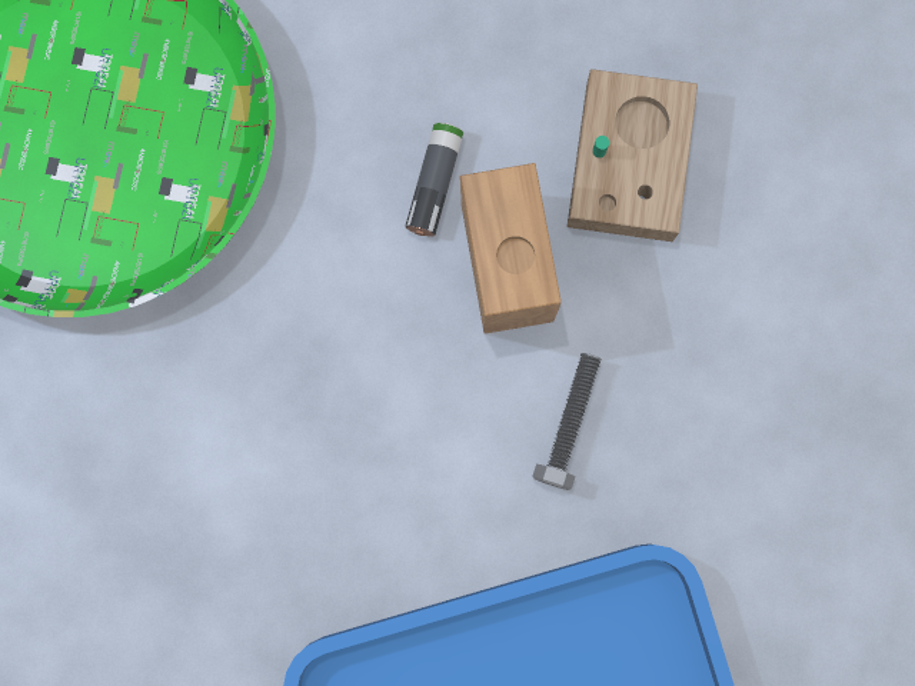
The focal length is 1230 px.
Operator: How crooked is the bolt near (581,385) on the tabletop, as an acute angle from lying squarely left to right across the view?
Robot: 72 deg
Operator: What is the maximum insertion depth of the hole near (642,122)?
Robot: 0.7 centimeters
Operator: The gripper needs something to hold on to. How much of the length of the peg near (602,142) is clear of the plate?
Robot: 1.3 centimeters
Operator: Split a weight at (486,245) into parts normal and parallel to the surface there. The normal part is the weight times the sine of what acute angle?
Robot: 90 deg
